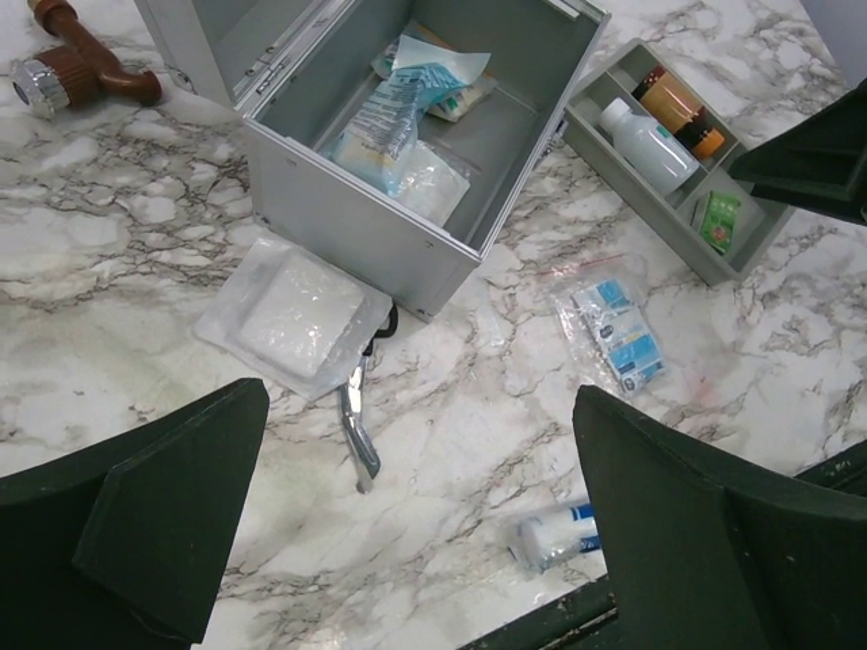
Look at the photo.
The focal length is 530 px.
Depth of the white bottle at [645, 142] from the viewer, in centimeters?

About 48.2cm.

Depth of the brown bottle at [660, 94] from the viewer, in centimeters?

About 50.8cm.

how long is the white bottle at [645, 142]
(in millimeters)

About 99mm.

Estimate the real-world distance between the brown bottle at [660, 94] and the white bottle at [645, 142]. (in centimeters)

About 6.7cm.

